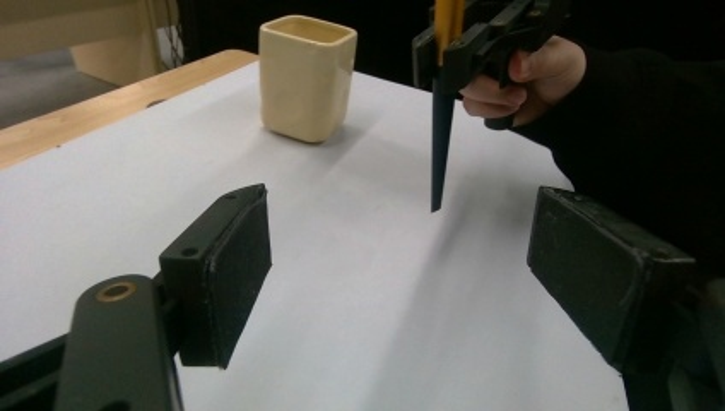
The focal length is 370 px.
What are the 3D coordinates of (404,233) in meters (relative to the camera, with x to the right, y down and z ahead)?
(0.036, 0.025, 0.325)

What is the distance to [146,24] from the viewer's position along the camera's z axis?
1.640m

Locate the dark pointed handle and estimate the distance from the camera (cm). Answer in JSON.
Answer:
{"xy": [440, 146], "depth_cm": 23.0}

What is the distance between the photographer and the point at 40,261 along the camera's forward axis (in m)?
0.250

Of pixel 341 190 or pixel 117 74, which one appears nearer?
pixel 341 190

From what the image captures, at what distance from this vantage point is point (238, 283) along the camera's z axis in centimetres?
7.9

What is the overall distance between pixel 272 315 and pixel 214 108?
0.298 meters

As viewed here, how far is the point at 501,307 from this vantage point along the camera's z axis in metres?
0.277

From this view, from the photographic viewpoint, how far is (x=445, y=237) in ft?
1.077

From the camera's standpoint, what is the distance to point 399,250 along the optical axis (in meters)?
0.308

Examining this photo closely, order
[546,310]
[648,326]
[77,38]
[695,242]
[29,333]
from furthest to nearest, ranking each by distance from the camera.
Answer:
[77,38] > [695,242] > [546,310] > [29,333] > [648,326]

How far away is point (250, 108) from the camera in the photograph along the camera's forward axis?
455mm

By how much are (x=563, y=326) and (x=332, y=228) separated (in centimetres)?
19.2

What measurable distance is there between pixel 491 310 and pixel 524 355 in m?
0.036

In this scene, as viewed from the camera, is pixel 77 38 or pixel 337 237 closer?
pixel 337 237

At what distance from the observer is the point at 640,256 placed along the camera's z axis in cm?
6.5

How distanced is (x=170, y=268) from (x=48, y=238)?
27.6 centimetres

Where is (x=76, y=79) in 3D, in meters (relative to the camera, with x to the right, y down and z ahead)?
(-1.458, -0.641, 1.872)
